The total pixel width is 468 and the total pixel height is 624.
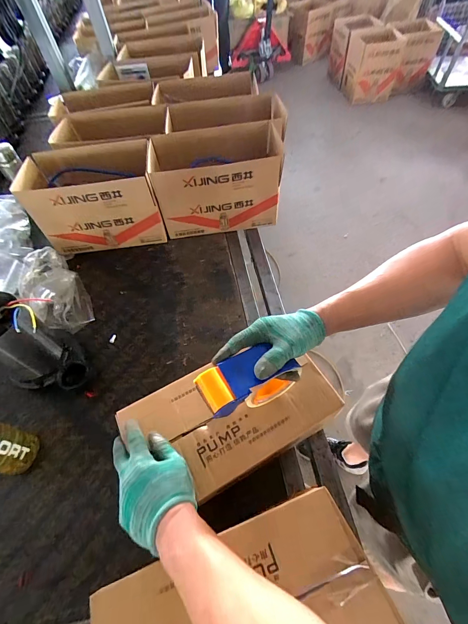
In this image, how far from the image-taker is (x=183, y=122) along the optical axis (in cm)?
97.5

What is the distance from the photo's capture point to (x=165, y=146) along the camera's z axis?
842 mm

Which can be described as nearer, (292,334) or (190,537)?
(190,537)

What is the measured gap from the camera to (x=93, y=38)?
1.245 meters

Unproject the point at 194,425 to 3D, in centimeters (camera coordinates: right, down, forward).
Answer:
(-6.4, 18.3, 48.2)

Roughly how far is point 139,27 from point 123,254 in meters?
1.117

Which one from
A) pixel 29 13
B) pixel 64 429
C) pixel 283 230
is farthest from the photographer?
pixel 283 230

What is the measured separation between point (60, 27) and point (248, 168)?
156.8 centimetres

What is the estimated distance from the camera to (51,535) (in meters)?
0.528

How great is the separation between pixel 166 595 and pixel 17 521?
13.79 inches

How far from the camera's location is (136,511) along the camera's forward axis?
0.381 m

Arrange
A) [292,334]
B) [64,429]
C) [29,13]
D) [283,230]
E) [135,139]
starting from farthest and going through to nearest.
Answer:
[283,230]
[29,13]
[135,139]
[64,429]
[292,334]

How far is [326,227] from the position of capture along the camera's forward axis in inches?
74.93

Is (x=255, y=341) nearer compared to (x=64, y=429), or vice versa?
(x=255, y=341)

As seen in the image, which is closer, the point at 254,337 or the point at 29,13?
the point at 254,337

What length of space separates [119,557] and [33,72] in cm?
184.1

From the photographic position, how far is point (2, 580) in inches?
19.36

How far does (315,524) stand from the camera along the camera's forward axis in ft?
1.304

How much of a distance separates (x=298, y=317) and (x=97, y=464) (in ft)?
1.597

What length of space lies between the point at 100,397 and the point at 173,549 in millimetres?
410

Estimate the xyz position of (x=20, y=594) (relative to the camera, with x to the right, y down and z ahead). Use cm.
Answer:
(-34.4, 45.5, 48.1)

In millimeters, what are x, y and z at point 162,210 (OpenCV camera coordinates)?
(-193, -276, 811)

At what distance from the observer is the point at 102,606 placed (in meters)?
0.368
